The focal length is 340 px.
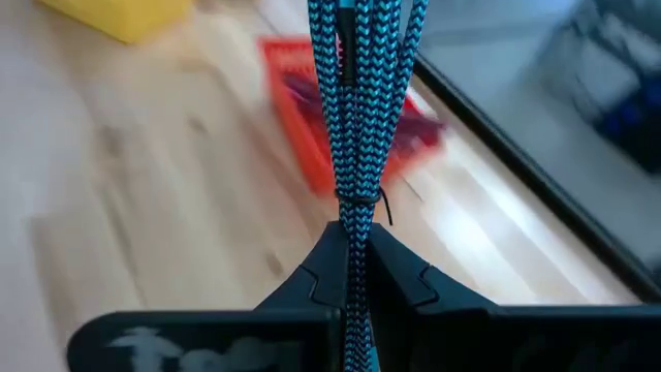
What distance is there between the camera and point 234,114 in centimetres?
31.1

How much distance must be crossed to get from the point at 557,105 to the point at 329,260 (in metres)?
1.83

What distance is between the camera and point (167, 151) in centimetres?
26.9

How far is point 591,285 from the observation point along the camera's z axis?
299 mm

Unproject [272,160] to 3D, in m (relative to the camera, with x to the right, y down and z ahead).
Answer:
(-0.048, -0.021, 0.290)

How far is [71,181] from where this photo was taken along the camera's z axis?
23.4 cm

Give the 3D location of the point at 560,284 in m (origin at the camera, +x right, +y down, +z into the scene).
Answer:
(0.204, 0.087, 0.291)

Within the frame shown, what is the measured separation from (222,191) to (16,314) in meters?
0.14

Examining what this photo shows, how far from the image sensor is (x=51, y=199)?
22.4 centimetres

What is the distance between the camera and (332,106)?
85mm

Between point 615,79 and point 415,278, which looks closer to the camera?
point 415,278

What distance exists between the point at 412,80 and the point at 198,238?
12.62 inches

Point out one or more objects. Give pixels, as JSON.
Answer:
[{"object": "bundled teal-and-black braided USB cable", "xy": [355, 103]}]

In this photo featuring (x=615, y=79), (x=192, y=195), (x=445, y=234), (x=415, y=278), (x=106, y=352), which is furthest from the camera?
(x=615, y=79)

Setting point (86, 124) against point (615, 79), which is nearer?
point (86, 124)

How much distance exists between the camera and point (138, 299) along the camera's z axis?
20.3cm

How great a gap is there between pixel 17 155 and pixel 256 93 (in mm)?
192

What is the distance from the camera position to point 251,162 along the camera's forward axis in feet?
0.93
